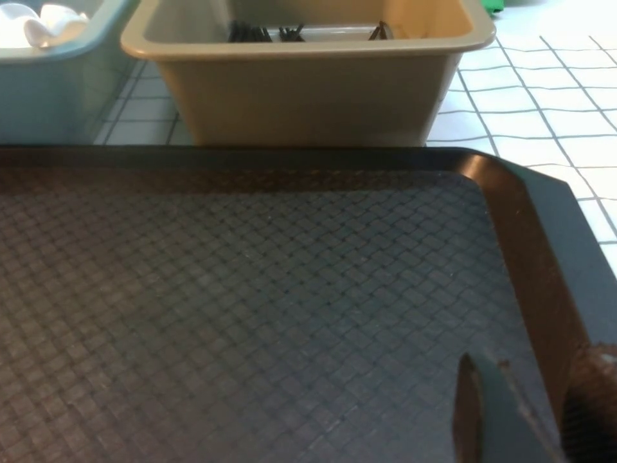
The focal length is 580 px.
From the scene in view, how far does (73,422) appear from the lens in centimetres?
26.4

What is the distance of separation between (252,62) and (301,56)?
33mm

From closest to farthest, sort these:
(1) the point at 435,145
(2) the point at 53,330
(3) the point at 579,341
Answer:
(3) the point at 579,341 < (2) the point at 53,330 < (1) the point at 435,145

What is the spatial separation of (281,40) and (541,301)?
397 mm

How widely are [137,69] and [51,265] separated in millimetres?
272

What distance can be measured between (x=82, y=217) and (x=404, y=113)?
22.6 centimetres

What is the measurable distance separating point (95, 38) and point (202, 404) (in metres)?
0.248

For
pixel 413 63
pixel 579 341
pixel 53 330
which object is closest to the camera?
pixel 579 341

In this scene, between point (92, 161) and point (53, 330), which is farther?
point (92, 161)

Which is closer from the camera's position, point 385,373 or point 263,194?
point 385,373

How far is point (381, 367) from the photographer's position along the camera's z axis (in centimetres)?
28.0

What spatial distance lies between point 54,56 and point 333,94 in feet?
0.567

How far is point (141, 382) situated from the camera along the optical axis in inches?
11.00

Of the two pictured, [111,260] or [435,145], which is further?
[435,145]

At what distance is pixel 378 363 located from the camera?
0.926 ft

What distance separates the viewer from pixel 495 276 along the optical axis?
32.5 cm

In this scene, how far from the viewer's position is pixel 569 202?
33.0 centimetres

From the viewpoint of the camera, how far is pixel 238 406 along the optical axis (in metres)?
0.267

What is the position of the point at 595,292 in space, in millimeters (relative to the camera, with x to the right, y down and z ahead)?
(137, 29, 277)

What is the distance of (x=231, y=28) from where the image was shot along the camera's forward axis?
0.589 metres

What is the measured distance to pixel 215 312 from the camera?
0.312m

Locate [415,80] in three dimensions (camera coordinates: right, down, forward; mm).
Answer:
(70, -98, 380)

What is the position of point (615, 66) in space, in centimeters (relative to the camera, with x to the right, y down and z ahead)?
(27.4, -14.7, 52.0)
